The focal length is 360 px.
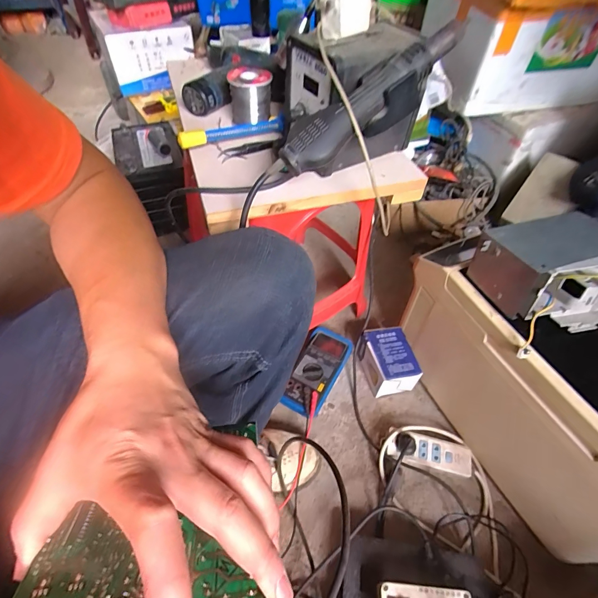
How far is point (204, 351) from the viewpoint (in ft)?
1.047

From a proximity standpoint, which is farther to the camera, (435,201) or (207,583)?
(435,201)

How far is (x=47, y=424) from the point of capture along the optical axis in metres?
0.304

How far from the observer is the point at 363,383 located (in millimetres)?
780

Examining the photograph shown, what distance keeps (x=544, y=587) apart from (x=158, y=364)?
0.705 metres

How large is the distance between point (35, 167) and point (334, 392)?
2.101ft

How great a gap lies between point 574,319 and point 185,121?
672 millimetres

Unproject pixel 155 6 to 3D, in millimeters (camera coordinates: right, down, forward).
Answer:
(-422, -861, 1047)

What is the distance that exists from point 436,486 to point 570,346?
1.118ft

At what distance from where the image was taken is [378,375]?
0.703 m

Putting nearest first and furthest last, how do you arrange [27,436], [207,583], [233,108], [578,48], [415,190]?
[207,583] < [27,436] < [415,190] < [233,108] < [578,48]

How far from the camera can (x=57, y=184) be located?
0.976ft

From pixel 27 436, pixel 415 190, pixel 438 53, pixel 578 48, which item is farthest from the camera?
pixel 578 48

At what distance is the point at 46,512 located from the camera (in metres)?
0.199

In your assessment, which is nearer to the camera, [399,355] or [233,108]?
[233,108]

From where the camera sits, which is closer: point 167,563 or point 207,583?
point 167,563

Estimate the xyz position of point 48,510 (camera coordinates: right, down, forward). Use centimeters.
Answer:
(-14.0, 11.8, 19.9)

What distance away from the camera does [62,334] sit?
338mm

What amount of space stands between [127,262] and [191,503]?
191 mm

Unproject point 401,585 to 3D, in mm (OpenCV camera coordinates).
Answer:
(140, 393, 487)

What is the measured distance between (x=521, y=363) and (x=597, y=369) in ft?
0.311

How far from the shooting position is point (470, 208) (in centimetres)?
101.4

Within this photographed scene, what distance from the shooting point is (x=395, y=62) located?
1.163 ft
